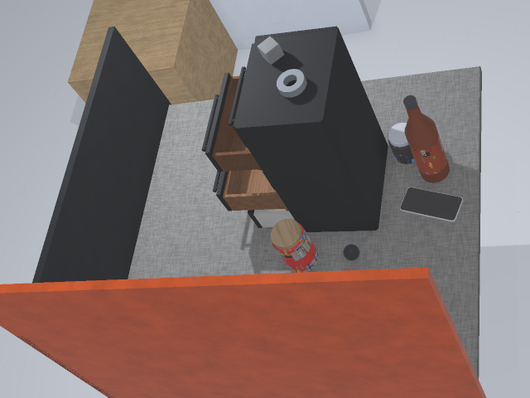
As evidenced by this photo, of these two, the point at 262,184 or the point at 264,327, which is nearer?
the point at 264,327

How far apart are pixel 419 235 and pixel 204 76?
5.941 ft

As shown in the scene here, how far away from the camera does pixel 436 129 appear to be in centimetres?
204.6

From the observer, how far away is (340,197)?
6.759 feet

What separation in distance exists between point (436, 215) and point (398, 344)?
1.767 ft

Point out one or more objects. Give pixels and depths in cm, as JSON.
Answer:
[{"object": "block", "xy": [270, 50], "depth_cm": 190.9}, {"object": "bottle", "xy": [425, 143], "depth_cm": 204.5}]

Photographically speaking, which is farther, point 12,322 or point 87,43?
point 87,43

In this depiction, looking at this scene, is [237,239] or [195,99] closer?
[237,239]

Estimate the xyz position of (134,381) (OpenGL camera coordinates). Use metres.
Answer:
(-0.326, -0.456, -2.127)

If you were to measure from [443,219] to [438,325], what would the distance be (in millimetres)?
588

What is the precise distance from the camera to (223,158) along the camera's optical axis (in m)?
2.023

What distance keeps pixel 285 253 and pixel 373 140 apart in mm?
365

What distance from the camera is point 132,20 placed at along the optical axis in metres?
3.673

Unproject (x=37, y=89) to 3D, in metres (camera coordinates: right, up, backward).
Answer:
(-1.189, 0.570, -4.452)

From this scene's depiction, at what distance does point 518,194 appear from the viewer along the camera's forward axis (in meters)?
3.141

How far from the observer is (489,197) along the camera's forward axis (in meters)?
3.177

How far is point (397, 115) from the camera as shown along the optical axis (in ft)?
7.677

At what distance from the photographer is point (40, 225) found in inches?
154.86
